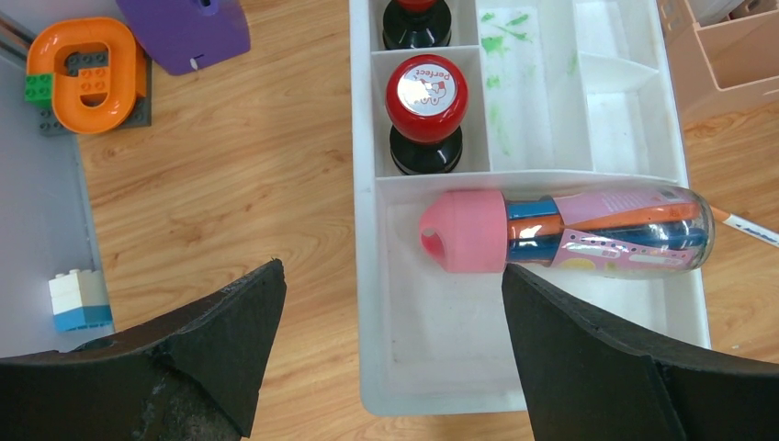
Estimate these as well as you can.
**If a hand at the photo's centre retreats from the white tray at (x=574, y=124), does it go right or left?**
left

**If the robot shifts sideways to the camera's left, does it go toward or away from the white tray at (x=574, y=124)?**
away from

**Two claims: the pink cap at (x=463, y=222) is to the left of the purple stapler, or the pink cap at (x=463, y=222) is to the right of the purple stapler, from the camera's view. Which direction appears in the true claim: left or right?**
right

**Measuring how far the purple stapler is from the pink cap at (x=463, y=222), with the tape's end hooked on the pink cap at (x=463, y=222), which way does the tape run across the photo: right or left?**
left

**Under the convention that brightness falls off with distance from the lens in a depth image, which object shows up more dimly, the purple stapler or the pink cap at (x=463, y=222)?**
the purple stapler

**Taking image rows numbered from the bottom, is the row of the purple stapler minus the row of the pink cap at (x=463, y=222) positive or negative?**
positive

